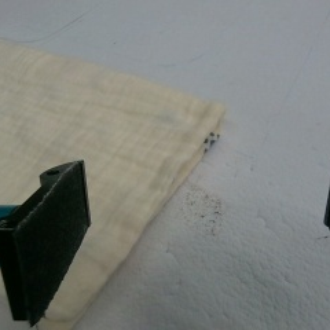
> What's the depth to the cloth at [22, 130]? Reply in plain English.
In this image, the depth of the cloth at [22, 130] is roughly 7.6 in.
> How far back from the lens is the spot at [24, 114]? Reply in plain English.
From the lens, the spot at [24, 114] is about 7.9 in away.
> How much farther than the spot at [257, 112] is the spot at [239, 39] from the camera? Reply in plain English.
The spot at [239, 39] is more remote from the camera than the spot at [257, 112] by 2.1 in.
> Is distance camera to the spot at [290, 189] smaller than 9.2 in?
Yes
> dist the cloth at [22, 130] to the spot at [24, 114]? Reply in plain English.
The direct distance between the cloth at [22, 130] and the spot at [24, 114] works out to 0.6 in.
